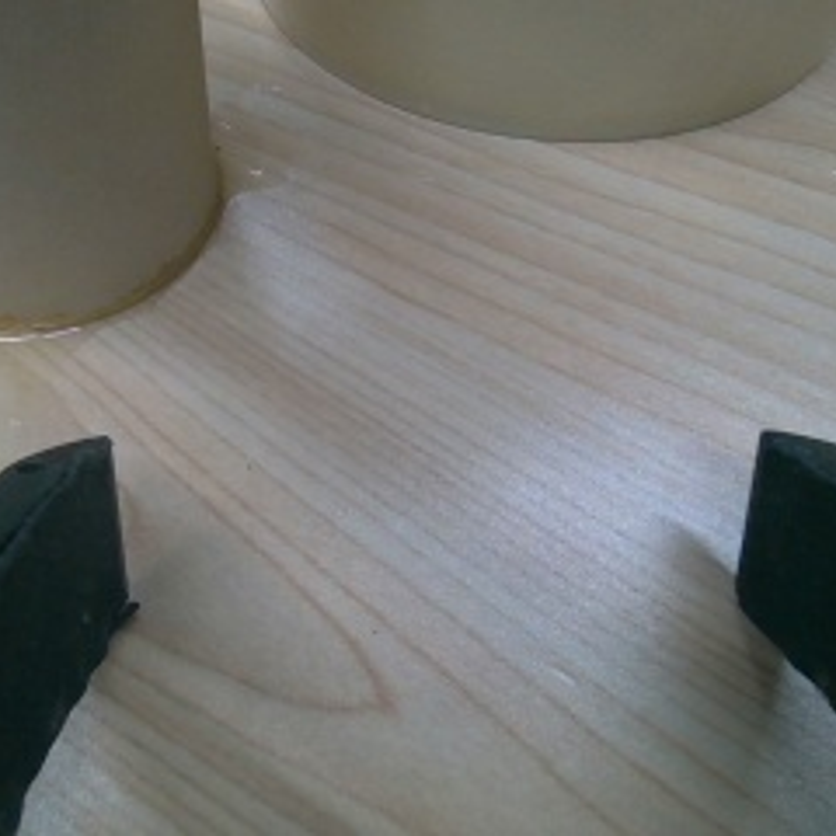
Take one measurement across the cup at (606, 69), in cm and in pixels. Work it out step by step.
True size ~ 9.2 cm
Edge pixels: (332, 69), (809, 69)
Size in pixels = 809 - 332 = 477 px
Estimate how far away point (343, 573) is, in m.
0.103
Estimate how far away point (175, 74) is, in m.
0.104
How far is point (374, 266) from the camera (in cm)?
12.8
